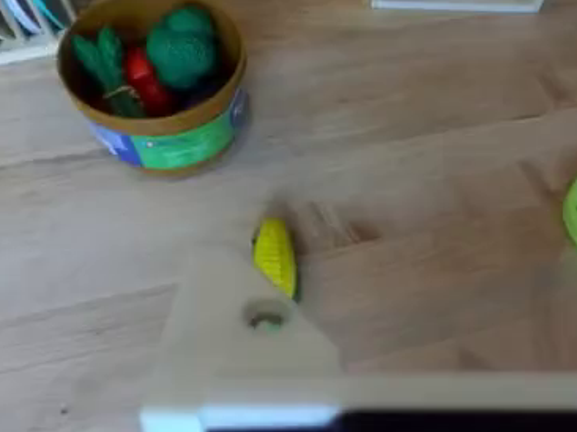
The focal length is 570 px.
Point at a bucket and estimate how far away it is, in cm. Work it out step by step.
Position in the image: (171, 144)
Edge pixels: (62, 82), (240, 82)
Size in the image = 240 − 62 = 178 px
Real size ≈ 13.1 cm
Distance = focal length × real size ÷ size in the image = 570 × 13.1 ÷ 178 = 41.9 cm
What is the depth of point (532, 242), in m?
0.482
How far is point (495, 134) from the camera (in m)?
0.537
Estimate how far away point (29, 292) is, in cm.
43.3
